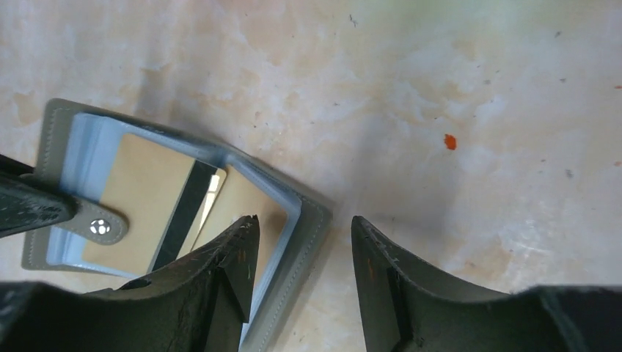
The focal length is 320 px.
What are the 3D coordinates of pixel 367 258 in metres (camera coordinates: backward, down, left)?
(-0.106, 0.027, -0.019)

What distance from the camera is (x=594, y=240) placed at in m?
0.122

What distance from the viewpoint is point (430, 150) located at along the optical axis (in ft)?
0.468

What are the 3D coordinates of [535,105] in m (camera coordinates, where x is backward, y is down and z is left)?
(-0.126, -0.029, -0.090)

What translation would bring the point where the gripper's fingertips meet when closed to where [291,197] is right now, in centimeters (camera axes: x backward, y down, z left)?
(-1.5, -1.0, 0.6)

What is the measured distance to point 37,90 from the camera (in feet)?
0.838

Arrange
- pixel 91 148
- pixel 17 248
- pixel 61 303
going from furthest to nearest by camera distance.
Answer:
pixel 17 248
pixel 91 148
pixel 61 303

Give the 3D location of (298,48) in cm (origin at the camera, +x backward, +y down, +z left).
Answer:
(-16.4, -6.7, 0.7)

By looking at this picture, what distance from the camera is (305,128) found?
0.166 m

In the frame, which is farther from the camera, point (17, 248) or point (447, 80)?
point (17, 248)

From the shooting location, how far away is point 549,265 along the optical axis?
0.128 meters

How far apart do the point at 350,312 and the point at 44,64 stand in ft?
0.968

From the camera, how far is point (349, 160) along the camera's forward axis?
0.517 ft

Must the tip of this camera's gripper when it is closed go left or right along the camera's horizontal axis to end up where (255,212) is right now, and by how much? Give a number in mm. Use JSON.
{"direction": "left", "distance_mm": 25}

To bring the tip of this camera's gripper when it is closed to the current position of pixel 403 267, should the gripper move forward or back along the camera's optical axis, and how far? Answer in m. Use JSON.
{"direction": "back", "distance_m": 0.064}

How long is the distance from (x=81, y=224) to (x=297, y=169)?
4.62 inches

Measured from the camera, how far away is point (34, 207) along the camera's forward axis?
0.147 metres

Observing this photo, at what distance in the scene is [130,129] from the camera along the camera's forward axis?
15.5 centimetres

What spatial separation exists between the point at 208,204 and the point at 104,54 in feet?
0.469

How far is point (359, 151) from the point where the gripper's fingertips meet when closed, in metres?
0.044

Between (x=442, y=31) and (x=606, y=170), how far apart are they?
8.4cm

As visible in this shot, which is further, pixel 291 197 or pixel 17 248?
pixel 17 248

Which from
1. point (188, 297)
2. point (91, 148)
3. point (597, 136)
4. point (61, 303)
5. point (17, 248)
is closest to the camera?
point (61, 303)

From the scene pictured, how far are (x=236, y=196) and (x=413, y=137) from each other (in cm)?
9.6

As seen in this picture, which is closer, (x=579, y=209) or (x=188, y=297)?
(x=188, y=297)

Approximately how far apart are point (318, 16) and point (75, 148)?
13.6 centimetres

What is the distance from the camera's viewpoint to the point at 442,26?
0.137 metres
